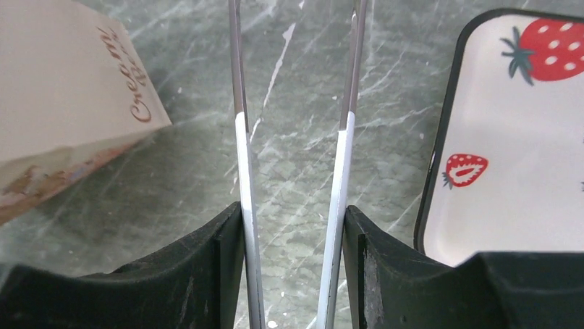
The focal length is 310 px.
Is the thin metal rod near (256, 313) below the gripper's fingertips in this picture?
Yes.
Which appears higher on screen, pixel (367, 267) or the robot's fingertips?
The robot's fingertips are higher in the image.
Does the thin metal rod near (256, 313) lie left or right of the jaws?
Looks like left.
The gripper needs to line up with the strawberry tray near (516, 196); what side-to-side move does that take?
7.4in to the right or so.
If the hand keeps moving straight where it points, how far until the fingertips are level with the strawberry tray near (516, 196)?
About 3.2in.
